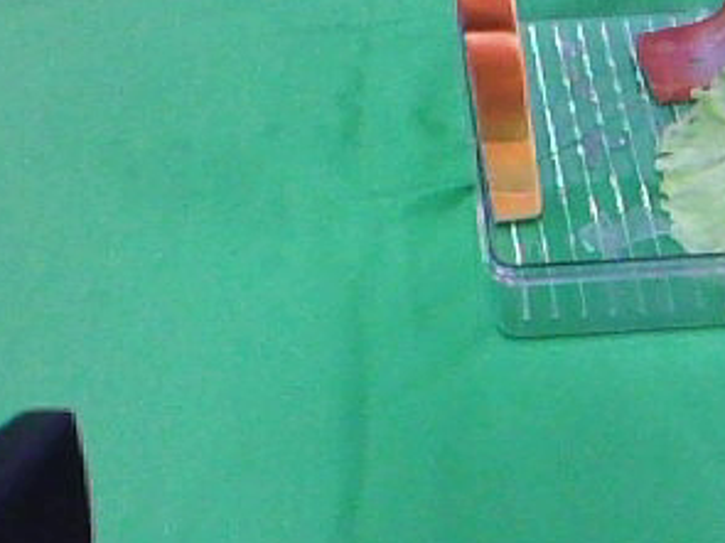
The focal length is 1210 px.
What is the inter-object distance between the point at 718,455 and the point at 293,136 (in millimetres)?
218

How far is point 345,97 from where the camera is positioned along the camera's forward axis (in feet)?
1.742

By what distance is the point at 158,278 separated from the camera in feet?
1.565

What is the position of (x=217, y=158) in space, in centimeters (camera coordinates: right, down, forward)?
(-6.1, -4.8, 51.3)

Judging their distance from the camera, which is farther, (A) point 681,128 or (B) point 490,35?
(A) point 681,128

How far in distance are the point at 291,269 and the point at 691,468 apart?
0.548 feet

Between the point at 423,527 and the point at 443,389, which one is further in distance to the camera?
the point at 443,389

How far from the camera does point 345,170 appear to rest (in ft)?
1.658

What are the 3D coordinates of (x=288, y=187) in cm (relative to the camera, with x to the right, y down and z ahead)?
(-3.0, -3.5, 50.1)

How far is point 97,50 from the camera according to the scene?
0.555 meters

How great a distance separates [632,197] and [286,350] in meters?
0.154

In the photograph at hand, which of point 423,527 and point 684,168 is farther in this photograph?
point 684,168

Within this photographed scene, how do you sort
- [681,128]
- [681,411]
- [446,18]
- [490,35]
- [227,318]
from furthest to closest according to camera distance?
[446,18] > [681,128] > [227,318] > [681,411] > [490,35]

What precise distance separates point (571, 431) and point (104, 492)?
16.1 cm

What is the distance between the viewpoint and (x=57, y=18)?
1.871 ft

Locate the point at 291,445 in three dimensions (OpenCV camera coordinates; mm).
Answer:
(-25, 60, 432)

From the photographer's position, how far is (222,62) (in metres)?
0.547

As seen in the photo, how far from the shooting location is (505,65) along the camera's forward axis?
1.346ft

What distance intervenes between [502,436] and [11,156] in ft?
0.790

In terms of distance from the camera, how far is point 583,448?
1.396 ft

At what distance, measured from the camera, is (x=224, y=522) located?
0.417 m

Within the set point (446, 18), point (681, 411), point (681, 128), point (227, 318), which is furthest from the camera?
point (446, 18)

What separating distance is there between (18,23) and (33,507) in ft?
1.637
